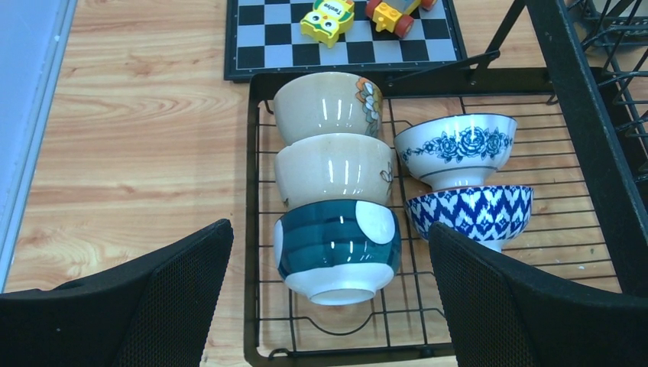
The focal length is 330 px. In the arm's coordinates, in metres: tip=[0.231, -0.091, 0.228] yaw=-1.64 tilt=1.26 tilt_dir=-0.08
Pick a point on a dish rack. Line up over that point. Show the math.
Dish rack: pixel (577, 86)
Spot straight below the gripper: (325, 264)
Offset right in the picture ≈ 0.111 m
Offset up in the picture ≈ 0.062 m
Picture right, in the arm's axes = (cos(yaw), sin(yaw)) = (cos(-1.64), sin(-1.64)) = (-0.069, -0.998)
Picture up, in the arm's axes = (-sin(yaw), cos(yaw)) = (0.998, -0.069)
Move = offset right * picture right + offset up * picture up = 0.111 * (-0.069, -0.998) + 0.062 * (0.998, -0.069) = (0.054, -0.115) m
Target = tip + move = (0.231, -0.091) + (0.054, -0.115) = (0.285, -0.206) m
Length of the move = sqrt(0.054^2 + (-0.115)^2) = 0.127 m
Already lined up (within 0.02 m)? 0.127 >= 0.02, so no
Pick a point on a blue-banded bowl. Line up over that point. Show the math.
Blue-banded bowl: pixel (336, 235)
Spot straight below the gripper: (325, 264)
Offset right in the picture ≈ 0.008 m
Offset up in the picture ≈ 0.021 m
Picture right, in the arm's axes = (cos(yaw), sin(yaw)) = (cos(-1.64), sin(-1.64)) = (-0.069, -0.998)
Picture up, in the arm's axes = (-sin(yaw), cos(yaw)) = (0.998, -0.069)
Move = offset right * picture right + offset up * picture up = 0.008 * (-0.069, -0.998) + 0.021 * (0.998, -0.069) = (0.020, -0.009) m
Target = tip + move = (0.231, -0.091) + (0.020, -0.009) = (0.251, -0.100) m
Length of the move = sqrt(0.020^2 + (-0.009)^2) = 0.022 m
Already lined up (within 0.02 m)? 0.022 >= 0.02, so no
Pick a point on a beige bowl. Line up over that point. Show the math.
Beige bowl: pixel (329, 102)
Spot straight below the gripper: (325, 264)
Offset right in the picture ≈ 0.000 m
Offset up in the picture ≈ 0.140 m
Picture right, in the arm's axes = (cos(yaw), sin(yaw)) = (cos(-1.64), sin(-1.64)) = (-0.069, -0.998)
Picture up, in the arm's axes = (-sin(yaw), cos(yaw)) = (0.998, -0.069)
Move = offset right * picture right + offset up * picture up = 0.000 * (-0.069, -0.998) + 0.140 * (0.998, -0.069) = (0.140, -0.010) m
Target = tip + move = (0.231, -0.091) + (0.140, -0.010) = (0.371, -0.101) m
Length of the move = sqrt(0.140^2 + (-0.010)^2) = 0.140 m
Already lined up (within 0.02 m)? 0.140 >= 0.02, so no
